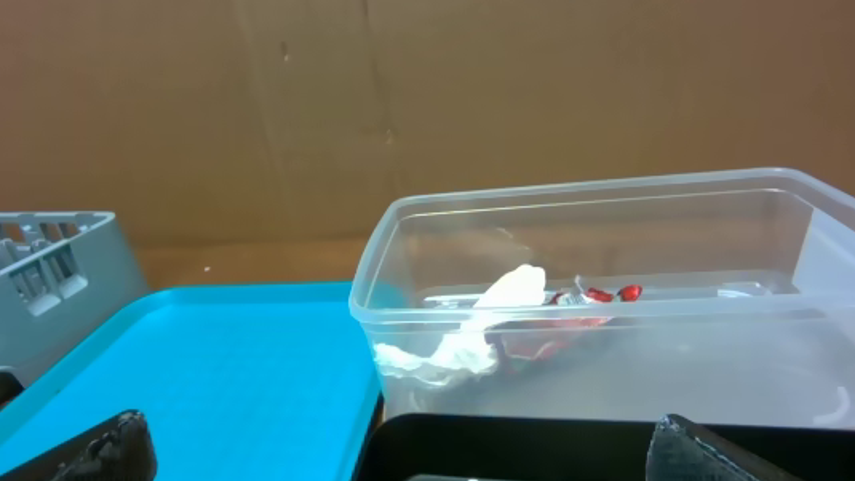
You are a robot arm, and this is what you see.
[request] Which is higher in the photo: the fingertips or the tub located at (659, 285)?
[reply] the tub located at (659, 285)
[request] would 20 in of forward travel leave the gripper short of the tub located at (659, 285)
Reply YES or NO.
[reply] NO
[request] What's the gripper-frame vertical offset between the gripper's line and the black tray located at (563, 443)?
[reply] down 5.6 in
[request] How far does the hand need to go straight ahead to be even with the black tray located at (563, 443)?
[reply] 5.6 in
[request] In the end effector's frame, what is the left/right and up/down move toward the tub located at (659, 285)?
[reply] right 8.7 in; down 5.5 in
